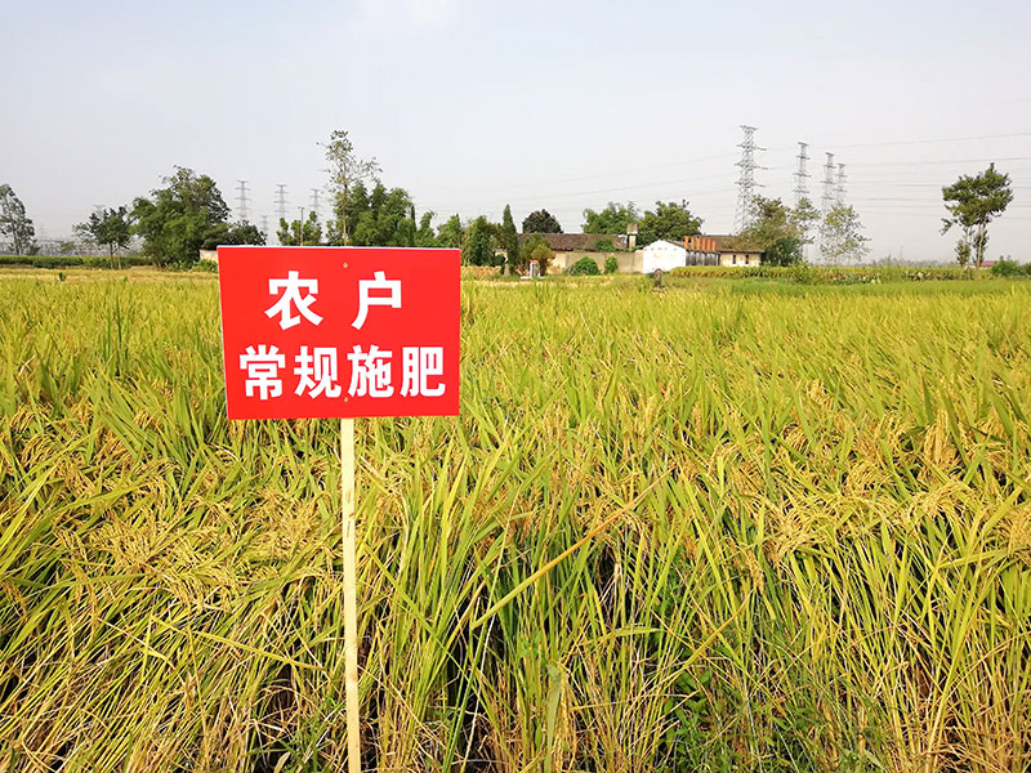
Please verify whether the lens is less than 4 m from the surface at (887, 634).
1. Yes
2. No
1. Yes
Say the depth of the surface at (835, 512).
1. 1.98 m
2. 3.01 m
1. 1.98 m
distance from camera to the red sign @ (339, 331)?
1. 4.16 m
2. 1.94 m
2. 1.94 m
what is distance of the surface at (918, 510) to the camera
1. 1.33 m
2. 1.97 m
2. 1.97 m
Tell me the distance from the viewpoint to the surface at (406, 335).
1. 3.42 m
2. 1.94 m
2. 1.94 m
